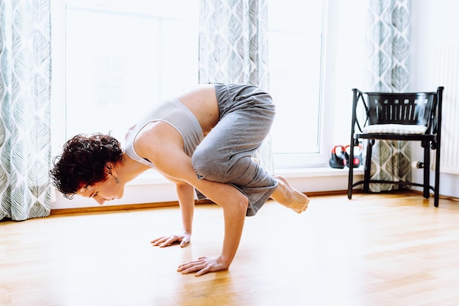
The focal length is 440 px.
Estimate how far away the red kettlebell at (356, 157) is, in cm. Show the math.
Opposite edges: (357, 145), (357, 167)
Physical size ~ 18.0 cm
Size in the image = 167 - 145 = 22 px
Depth = focal length * physical size / size in the image = 440 * 18.0 / 22 = 360.0 cm
